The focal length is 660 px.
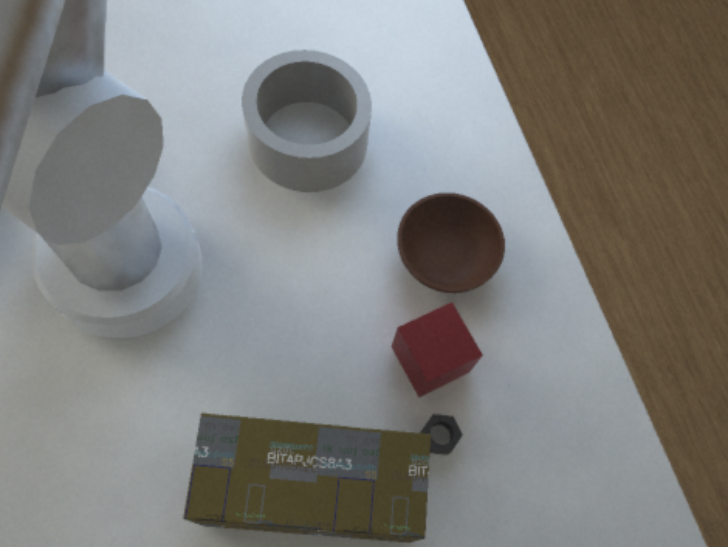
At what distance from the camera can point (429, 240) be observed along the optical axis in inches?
20.90

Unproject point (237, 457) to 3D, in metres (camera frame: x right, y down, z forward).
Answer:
(-0.074, 0.108, 0.383)

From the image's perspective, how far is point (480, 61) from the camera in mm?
614

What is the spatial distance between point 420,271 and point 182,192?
0.648 feet

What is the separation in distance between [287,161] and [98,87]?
0.665 ft

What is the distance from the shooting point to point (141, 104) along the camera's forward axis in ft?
1.107

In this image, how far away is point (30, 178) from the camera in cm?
30.4

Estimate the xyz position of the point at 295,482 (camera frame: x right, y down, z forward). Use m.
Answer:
(-0.040, 0.122, 0.379)

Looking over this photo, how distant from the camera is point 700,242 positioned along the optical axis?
1.442 meters

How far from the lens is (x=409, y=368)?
47.1 cm

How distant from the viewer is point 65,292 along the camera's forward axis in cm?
46.1

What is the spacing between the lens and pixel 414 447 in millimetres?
392
